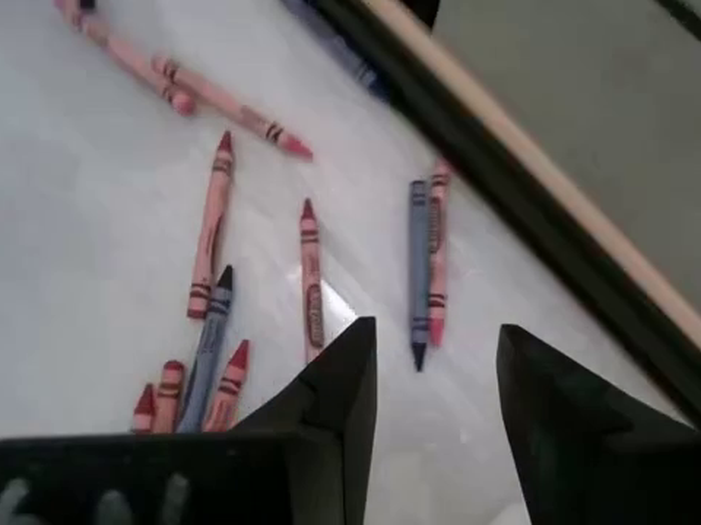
Q1. Suppose someone exchanges the positions of the pink crayon at (x=222, y=166) and the dark blue-grey wax crayon at (x=416, y=188); where would the dark blue-grey wax crayon at (x=416, y=188) sit relative to the pink crayon at (x=222, y=166) in the photo, left or right?
A1. Left.

Q2. After a quarter turn clockwise, is the pink-red crayon at (x=241, y=114) below or above the dark blue-grey wax crayon at (x=416, y=188)?
A2. Above.

Q3. Sweeping your eyes across from the right edge, would the pink-red crayon at (x=241, y=114) be seen before or after the midpoint?
A3. After.

Q4. Camera's-eye view: which sideways move, right or left, would risk hitting the pink crayon at (x=222, y=166)?
A4. Left.

